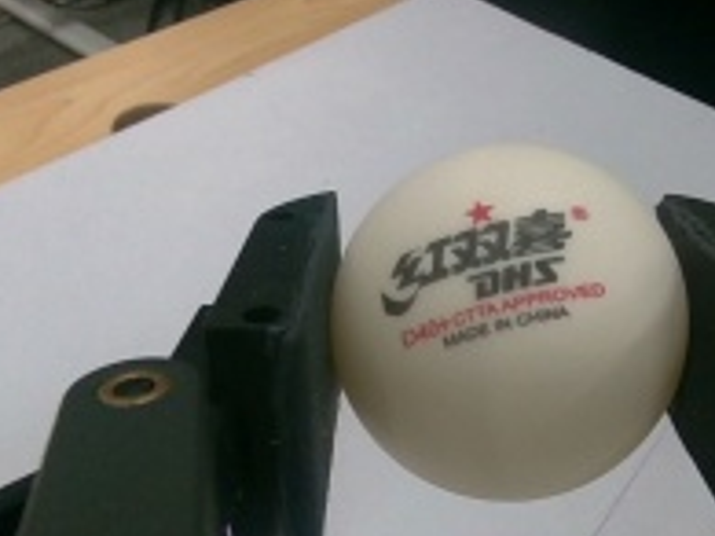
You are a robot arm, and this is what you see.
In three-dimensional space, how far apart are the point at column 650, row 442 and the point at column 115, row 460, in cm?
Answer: 27.5 centimetres
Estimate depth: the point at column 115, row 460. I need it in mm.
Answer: 66 millimetres
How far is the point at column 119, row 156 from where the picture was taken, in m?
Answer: 0.407 metres
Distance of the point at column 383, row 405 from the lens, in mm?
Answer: 95 millimetres
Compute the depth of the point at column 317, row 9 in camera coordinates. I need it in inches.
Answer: 23.2 inches
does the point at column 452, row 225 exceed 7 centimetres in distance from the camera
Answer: yes
